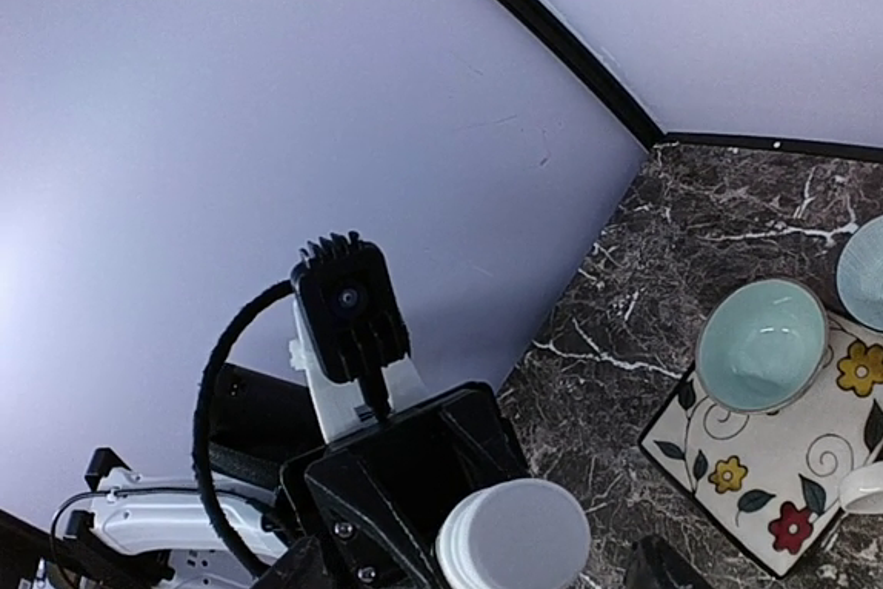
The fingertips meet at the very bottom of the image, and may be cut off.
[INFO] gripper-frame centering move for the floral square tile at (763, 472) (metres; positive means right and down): [0.238, 0.209]
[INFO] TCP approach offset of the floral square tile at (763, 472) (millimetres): 219
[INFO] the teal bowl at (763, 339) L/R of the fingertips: right
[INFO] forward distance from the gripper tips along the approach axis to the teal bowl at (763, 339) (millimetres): 295
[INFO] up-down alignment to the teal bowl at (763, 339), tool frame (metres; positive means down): 0.122
